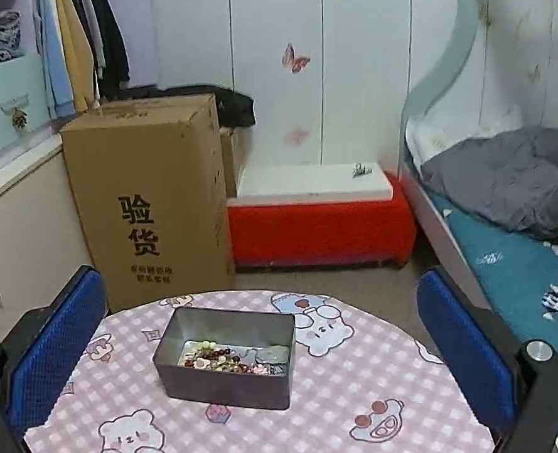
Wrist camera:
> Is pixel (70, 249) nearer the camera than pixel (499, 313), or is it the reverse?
pixel (499, 313)
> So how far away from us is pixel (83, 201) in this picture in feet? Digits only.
3.6
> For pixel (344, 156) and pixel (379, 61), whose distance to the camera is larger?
pixel (344, 156)
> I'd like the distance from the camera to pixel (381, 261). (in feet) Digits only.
5.5
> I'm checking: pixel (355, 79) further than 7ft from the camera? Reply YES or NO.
NO
